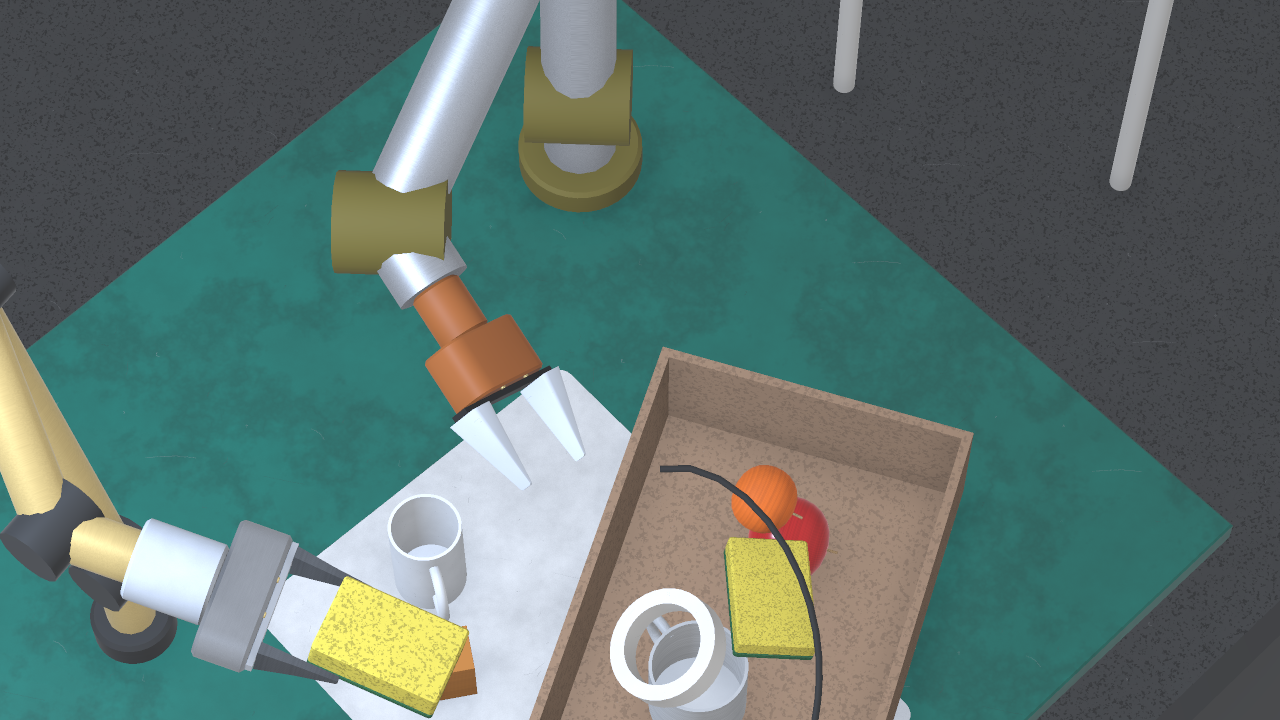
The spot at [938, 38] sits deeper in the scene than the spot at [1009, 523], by 4.2 ft.
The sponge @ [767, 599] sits 10.5 ft from the camera.
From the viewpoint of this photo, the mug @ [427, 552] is 10.9 ft away.
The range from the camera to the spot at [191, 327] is 11.3 ft.
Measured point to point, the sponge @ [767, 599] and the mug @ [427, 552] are 1.1 ft apart.
